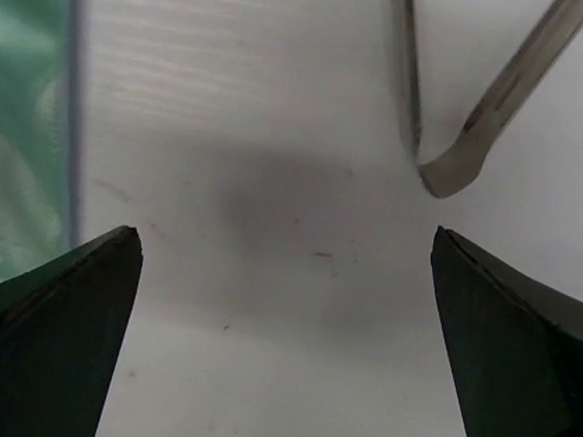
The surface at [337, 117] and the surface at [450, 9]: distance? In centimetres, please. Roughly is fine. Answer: 5 centimetres
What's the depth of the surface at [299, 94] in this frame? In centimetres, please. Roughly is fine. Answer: 19 centimetres
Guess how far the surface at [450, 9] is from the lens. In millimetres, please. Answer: 170 millimetres
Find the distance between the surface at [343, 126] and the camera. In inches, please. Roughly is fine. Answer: 7 inches
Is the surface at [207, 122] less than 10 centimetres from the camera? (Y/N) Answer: N
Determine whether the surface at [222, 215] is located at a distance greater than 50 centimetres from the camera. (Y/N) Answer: N
